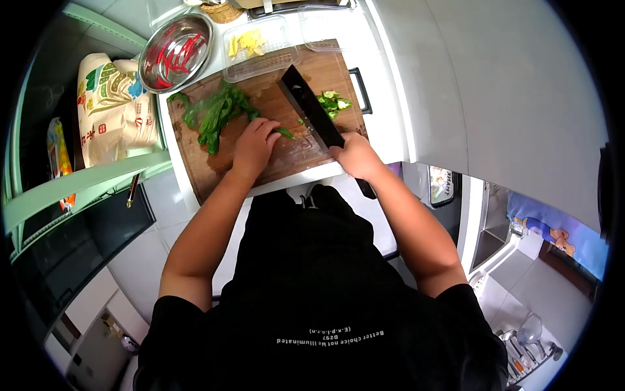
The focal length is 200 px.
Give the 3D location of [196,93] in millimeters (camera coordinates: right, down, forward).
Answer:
(-260, -232, 368)

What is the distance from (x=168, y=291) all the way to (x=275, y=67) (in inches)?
17.75

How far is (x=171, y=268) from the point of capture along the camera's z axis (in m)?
0.230

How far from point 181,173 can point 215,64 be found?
0.943ft

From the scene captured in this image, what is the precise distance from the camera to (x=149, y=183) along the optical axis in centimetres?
117.7

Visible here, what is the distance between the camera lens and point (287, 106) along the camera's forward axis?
40.5cm

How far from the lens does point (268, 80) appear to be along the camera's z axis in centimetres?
38.6

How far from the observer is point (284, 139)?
42.7 cm

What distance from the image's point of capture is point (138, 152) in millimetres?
428

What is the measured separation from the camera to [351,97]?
0.416 m

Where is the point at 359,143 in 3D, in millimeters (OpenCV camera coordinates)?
(87, -87, 330)

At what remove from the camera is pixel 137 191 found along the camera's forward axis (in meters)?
0.951

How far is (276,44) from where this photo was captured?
1.233 feet

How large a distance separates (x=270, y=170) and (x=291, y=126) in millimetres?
111

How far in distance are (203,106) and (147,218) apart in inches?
44.00

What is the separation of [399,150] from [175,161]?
599 mm

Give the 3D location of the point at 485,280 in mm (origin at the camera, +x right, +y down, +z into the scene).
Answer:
(893, 436, 639)
